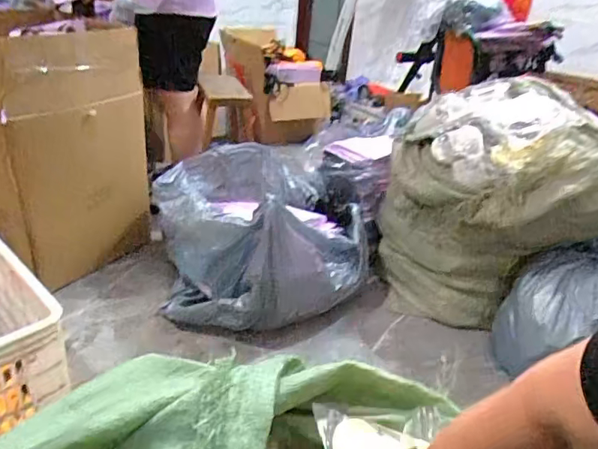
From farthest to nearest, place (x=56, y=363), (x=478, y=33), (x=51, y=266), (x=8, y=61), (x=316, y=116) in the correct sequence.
(x=316, y=116) → (x=478, y=33) → (x=51, y=266) → (x=8, y=61) → (x=56, y=363)

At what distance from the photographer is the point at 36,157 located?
145.2 centimetres

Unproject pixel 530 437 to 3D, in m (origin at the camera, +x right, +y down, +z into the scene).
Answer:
(0.182, 0.167, 0.396)

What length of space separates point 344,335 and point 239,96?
3.109ft

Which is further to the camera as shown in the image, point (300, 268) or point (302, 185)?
point (302, 185)

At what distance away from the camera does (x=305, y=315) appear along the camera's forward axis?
145.3cm

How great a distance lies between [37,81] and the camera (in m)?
1.317

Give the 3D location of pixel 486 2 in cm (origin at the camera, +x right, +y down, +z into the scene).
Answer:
(71.2, -84.0, 191.7)

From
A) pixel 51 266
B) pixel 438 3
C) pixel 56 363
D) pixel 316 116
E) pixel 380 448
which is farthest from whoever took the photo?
pixel 316 116

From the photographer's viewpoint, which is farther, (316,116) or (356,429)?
(316,116)

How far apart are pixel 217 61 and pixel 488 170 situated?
160.4cm

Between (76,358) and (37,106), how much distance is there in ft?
2.166

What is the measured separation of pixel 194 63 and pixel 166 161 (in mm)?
445

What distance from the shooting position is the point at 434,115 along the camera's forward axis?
1532 millimetres

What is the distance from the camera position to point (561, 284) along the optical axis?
1335 millimetres

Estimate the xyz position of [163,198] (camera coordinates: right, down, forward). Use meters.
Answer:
(-0.397, -0.076, 1.513)

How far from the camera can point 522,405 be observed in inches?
15.84

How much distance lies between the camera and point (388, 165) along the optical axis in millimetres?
1802

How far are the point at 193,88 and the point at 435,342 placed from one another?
135.5 centimetres

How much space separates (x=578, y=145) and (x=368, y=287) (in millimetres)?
717

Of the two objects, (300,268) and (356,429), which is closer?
(356,429)

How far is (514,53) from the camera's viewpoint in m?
1.880

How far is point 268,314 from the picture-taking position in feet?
4.605
